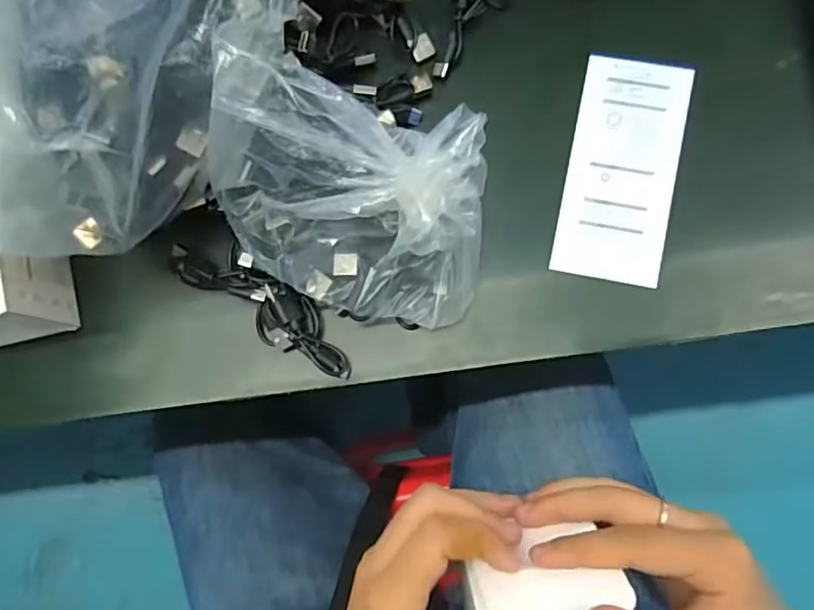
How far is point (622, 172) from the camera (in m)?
0.308
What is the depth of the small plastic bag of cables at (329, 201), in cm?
27.8
